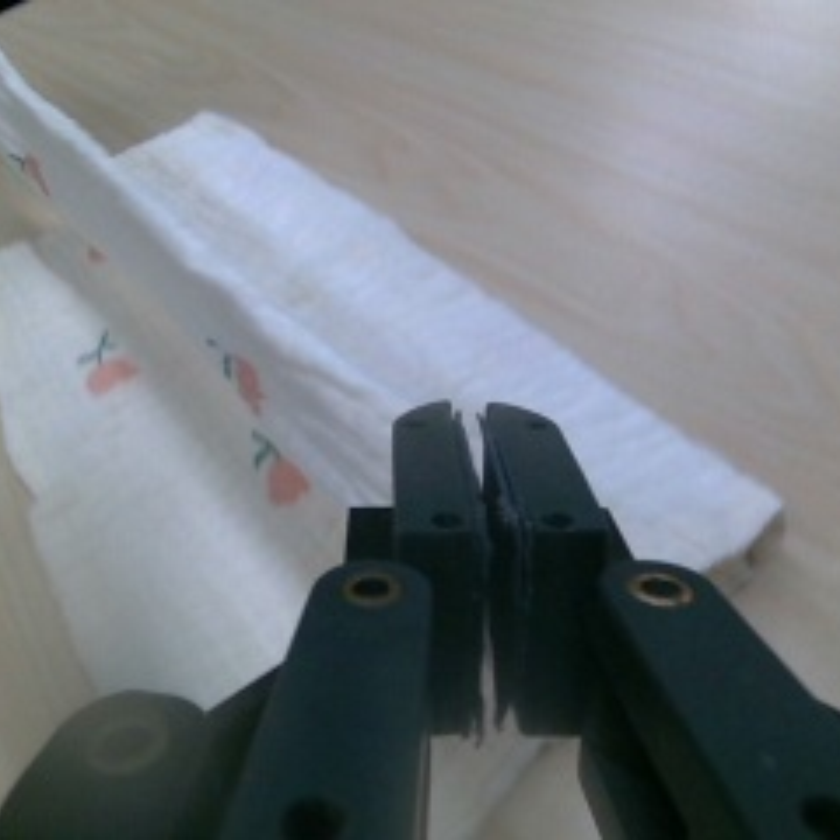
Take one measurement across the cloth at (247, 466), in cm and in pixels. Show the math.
Actual size ≈ 16.7 cm
Edge pixels: (95, 680), (408, 241)
Size in the image = √((408 - 95)² + (680 - 241)²) = 539 px
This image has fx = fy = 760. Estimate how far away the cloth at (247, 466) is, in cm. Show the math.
Distance = focal length · actual size / size in the image = 760 · 16.7 / 539 = 23.5 cm
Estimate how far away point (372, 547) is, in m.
0.08
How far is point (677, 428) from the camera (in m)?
0.20
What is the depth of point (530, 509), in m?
0.08
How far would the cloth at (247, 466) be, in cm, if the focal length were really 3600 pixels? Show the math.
Distance = focal length · actual size / size in the image = 3600 · 16.7 / 539 = 111.5 cm
